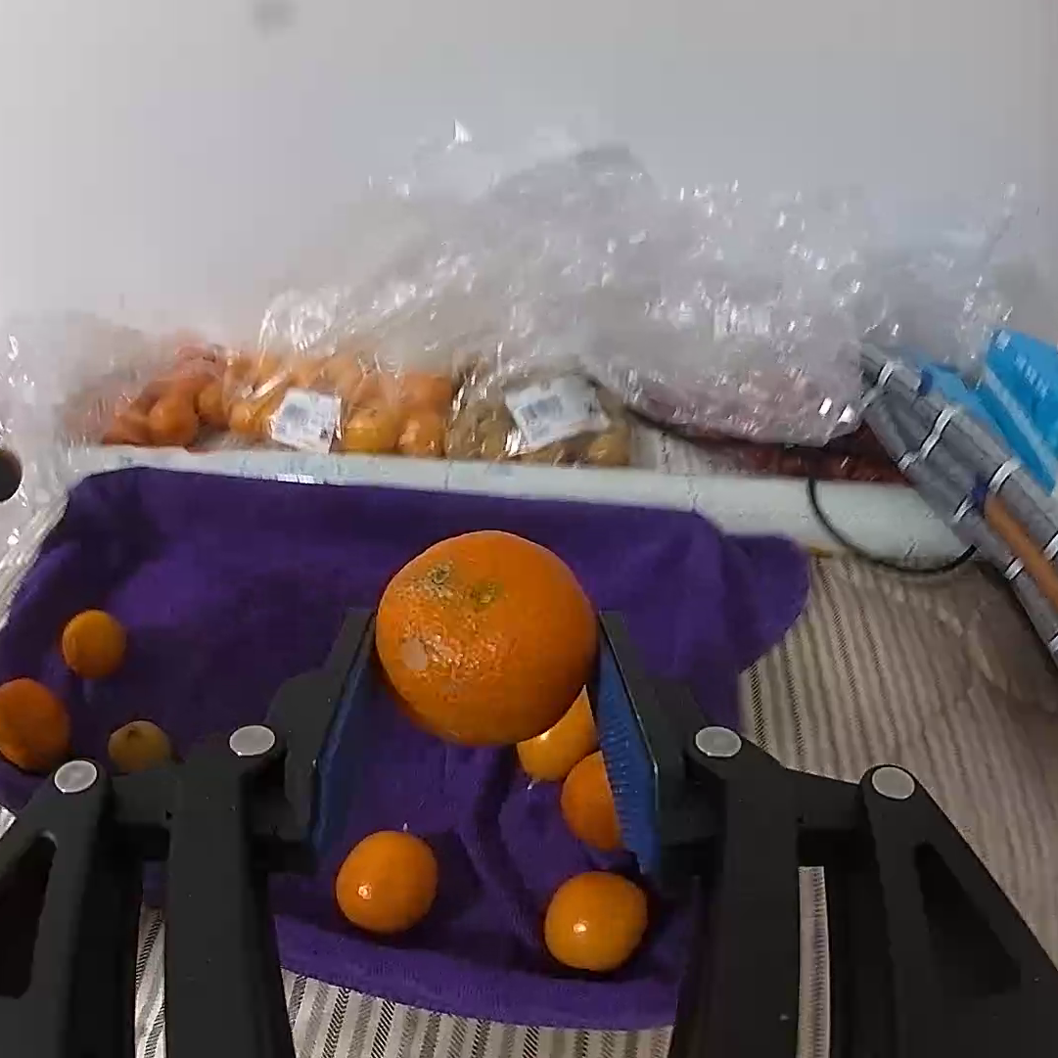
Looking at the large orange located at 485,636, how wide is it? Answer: 3.8 cm
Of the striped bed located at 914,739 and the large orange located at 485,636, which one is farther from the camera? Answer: the striped bed
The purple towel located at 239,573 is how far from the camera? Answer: 29.6 cm
